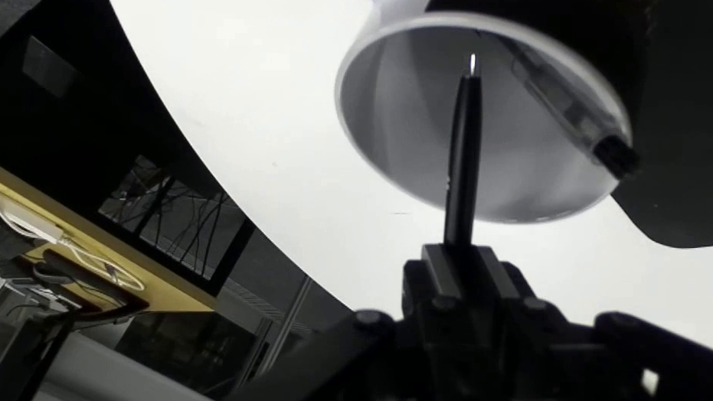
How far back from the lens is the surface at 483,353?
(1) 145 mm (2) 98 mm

2

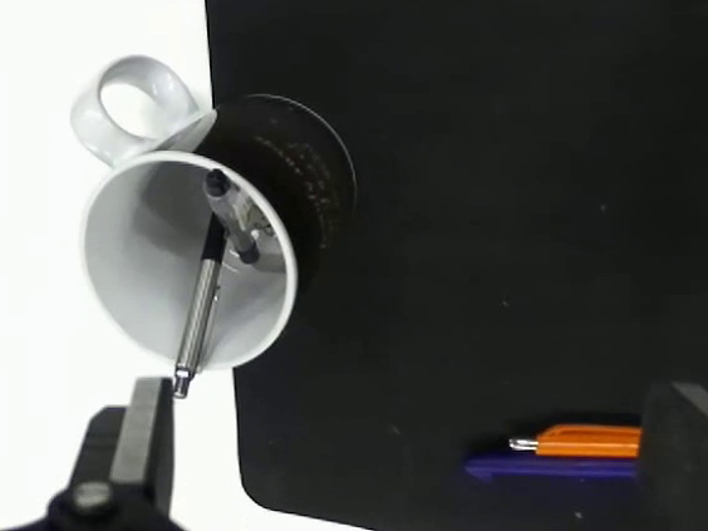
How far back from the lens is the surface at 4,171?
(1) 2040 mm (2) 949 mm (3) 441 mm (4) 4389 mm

3

